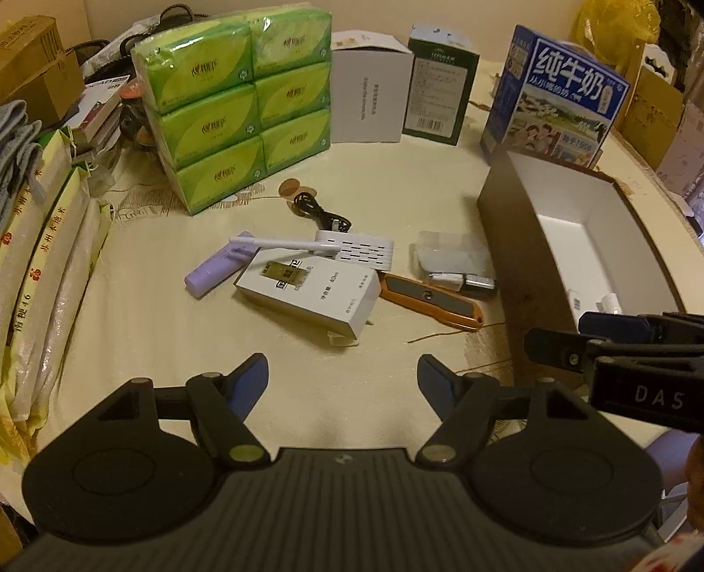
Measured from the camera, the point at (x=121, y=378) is 29.3 centimeters away.
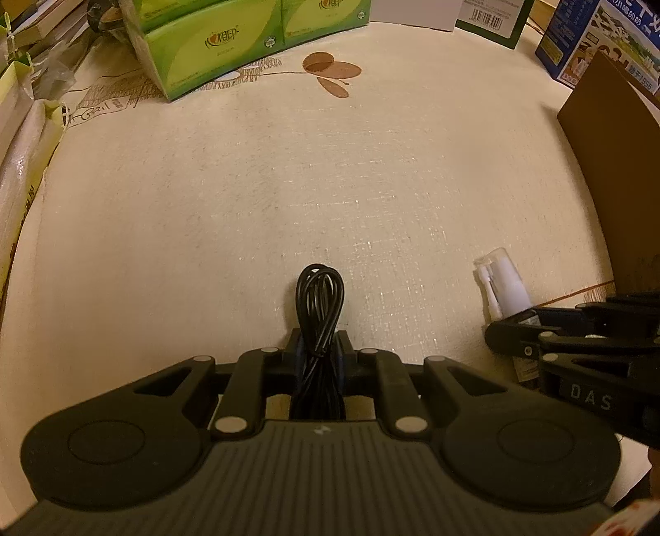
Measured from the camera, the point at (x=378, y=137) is 22.4 centimeters away.
